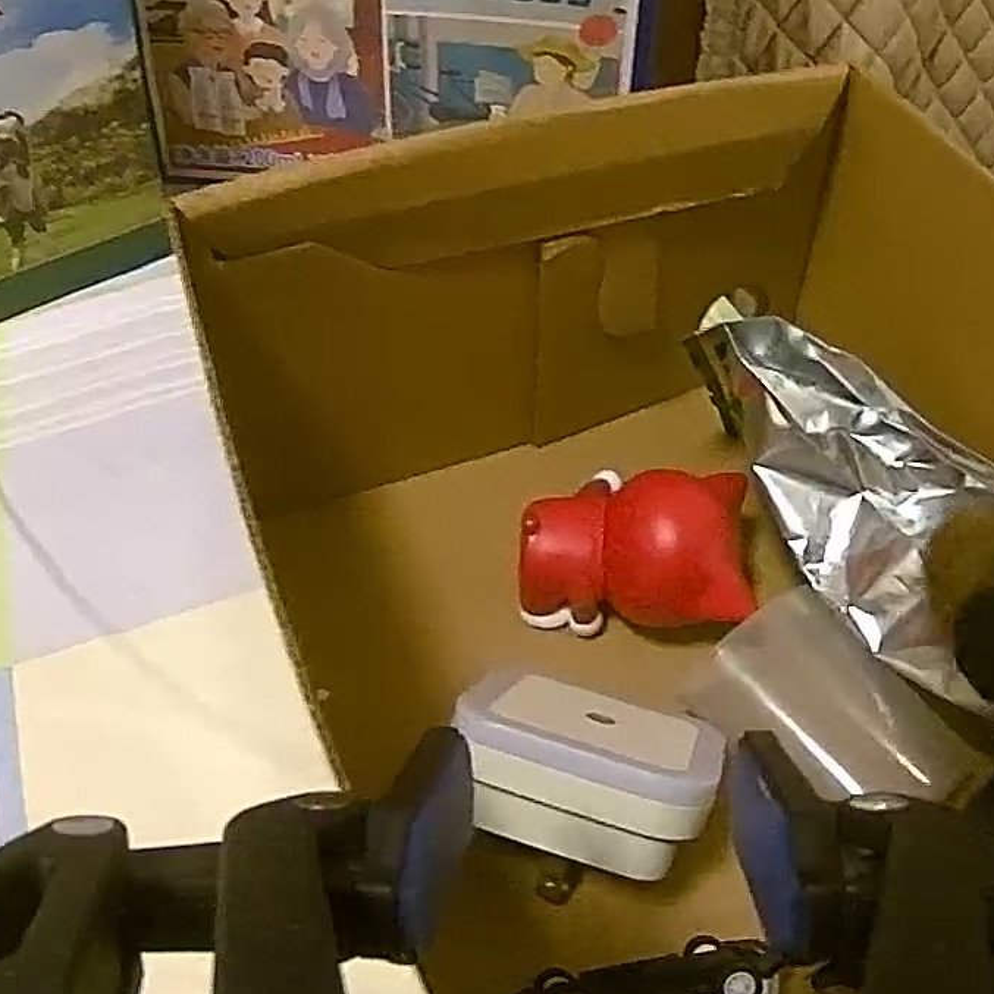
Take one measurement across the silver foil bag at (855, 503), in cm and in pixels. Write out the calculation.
Real size ≈ 5.6 cm
Endpoints: (802, 572), (922, 417)
Size in the image = √((922 − 802)² + (572 − 417)²) = 196 px
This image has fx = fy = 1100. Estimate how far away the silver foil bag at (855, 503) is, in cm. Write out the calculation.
Depth = focal length × real size / size in the image = 1100 × 5.6 / 196 = 31.4 cm
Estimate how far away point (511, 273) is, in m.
0.317
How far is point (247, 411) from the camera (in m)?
0.311
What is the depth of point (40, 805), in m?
0.278
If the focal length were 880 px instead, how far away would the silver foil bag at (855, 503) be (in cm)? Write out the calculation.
Depth = focal length × real size / size in the image = 880 × 5.6 / 196 = 25.1 cm
